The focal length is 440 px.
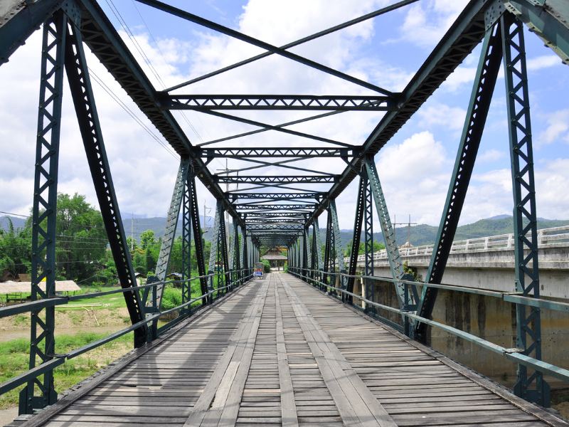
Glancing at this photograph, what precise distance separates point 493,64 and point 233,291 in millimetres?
17922

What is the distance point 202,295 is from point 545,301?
10736 mm

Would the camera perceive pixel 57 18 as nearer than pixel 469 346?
Yes

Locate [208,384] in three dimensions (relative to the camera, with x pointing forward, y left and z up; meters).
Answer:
(4.97, 0.85, -1.92)

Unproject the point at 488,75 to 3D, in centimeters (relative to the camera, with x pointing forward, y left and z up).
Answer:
(614, -284, 191)

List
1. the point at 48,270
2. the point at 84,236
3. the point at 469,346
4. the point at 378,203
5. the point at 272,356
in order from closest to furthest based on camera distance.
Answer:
the point at 48,270 < the point at 272,356 < the point at 378,203 < the point at 469,346 < the point at 84,236

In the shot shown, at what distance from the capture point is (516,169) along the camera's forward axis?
5.00m

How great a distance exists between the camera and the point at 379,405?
4.21 m

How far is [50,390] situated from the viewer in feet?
14.1

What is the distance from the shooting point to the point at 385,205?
11.4 meters

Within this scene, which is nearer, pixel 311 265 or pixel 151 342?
pixel 151 342

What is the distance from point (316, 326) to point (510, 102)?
237 inches

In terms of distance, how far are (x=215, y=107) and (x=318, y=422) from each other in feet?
24.1

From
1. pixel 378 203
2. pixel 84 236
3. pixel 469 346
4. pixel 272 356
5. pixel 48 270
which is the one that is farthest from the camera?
pixel 84 236

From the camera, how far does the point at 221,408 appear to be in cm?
416

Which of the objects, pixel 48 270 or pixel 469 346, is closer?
pixel 48 270

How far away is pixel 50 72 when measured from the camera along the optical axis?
498 cm

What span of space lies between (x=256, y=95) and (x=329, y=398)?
675 centimetres

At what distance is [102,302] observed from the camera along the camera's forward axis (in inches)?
2030

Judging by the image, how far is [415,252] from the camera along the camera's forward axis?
26.8 meters

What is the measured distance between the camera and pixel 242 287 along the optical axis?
27.0 meters

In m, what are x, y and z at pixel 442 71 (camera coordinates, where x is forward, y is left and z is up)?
(8.11, -2.90, 2.60)

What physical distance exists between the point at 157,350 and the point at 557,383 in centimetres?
1958
